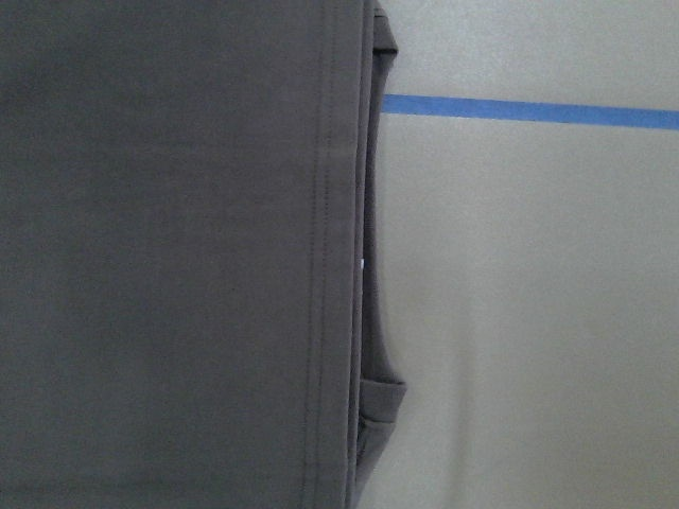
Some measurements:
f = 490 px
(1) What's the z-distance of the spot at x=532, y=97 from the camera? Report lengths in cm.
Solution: ~25.5 centimeters
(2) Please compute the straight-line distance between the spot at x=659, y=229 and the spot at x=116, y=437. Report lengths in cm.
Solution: ~28.6 centimeters
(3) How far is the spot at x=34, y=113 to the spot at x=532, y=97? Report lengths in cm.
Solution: ~25.1 centimeters
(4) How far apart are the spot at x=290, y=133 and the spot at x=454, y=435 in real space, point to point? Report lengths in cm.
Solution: ~16.9 centimeters
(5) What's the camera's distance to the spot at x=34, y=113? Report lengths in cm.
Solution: ~24.2 centimeters
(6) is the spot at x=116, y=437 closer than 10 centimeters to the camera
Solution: no
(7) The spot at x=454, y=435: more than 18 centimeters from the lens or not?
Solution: yes
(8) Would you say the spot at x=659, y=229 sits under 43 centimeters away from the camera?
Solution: yes
